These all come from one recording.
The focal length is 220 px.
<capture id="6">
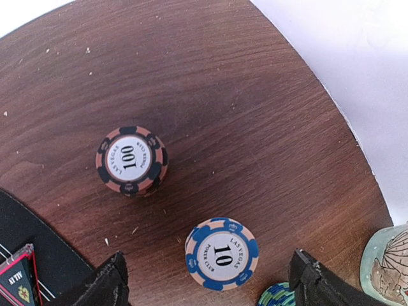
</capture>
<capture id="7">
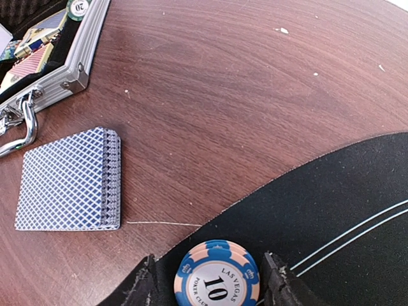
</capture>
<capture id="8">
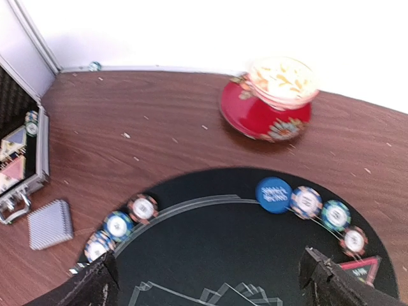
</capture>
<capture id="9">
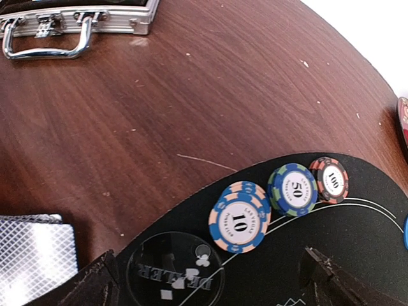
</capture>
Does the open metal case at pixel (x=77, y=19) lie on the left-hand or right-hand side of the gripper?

left

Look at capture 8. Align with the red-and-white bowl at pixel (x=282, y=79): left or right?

right

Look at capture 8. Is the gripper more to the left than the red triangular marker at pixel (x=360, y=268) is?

yes

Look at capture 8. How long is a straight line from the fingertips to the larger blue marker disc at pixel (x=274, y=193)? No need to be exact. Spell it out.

eight inches

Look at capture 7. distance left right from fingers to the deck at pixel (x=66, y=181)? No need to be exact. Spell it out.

four inches to the left

